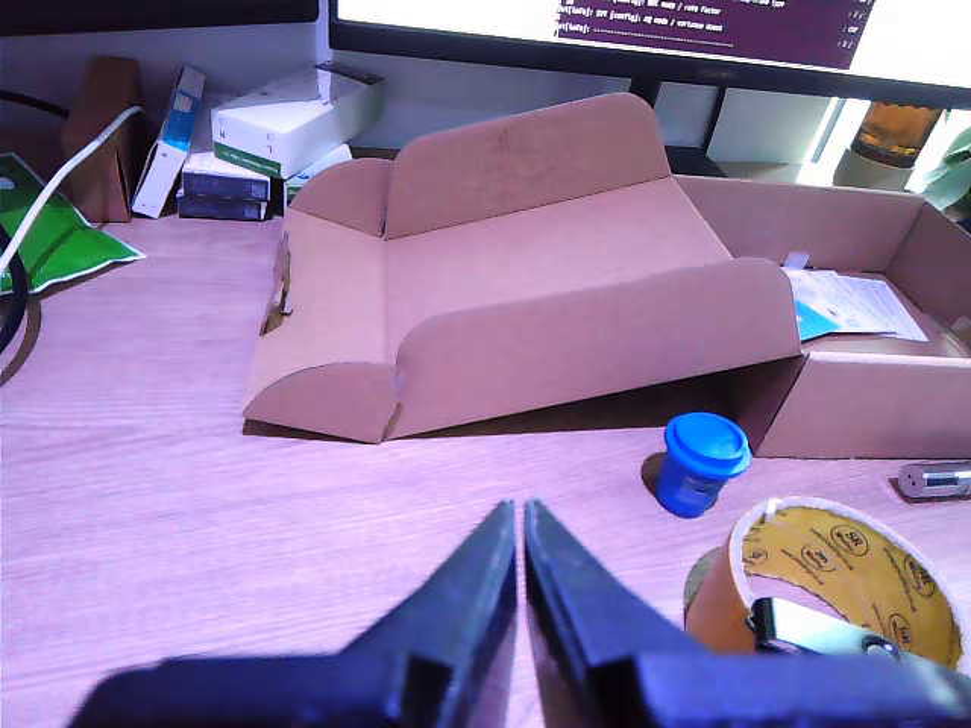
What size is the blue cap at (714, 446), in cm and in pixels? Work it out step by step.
True span ≈ 3.7 cm
Endpoints: (664, 430), (748, 458)
Span in the image = √((748 - 664)² + (458 - 430)²) = 89 px
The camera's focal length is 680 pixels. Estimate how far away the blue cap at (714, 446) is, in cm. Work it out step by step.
Distance from the camera = focal length · true span / span in the image = 680 · 3.7 / 89 = 28.3 cm
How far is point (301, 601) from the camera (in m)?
0.26
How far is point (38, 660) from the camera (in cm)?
23.3
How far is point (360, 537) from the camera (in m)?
0.29
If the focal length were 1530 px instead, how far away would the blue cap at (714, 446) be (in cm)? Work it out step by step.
Distance from the camera = focal length · true span / span in the image = 1530 · 3.7 / 89 = 63.6 cm
